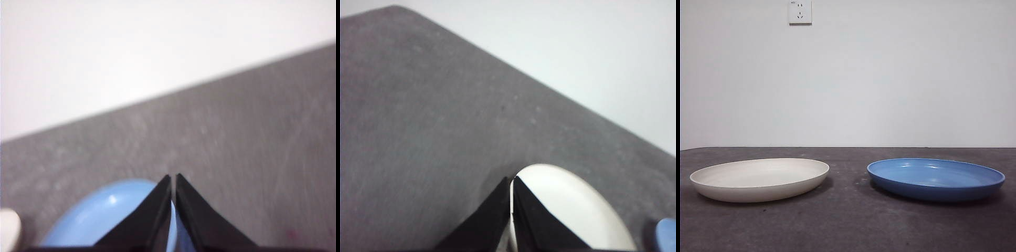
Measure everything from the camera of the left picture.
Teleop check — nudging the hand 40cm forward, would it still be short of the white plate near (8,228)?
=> No.
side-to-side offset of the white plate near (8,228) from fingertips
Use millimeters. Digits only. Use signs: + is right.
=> -282
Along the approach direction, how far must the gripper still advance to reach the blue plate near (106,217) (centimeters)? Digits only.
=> 18
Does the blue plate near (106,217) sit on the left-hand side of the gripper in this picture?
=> Yes.
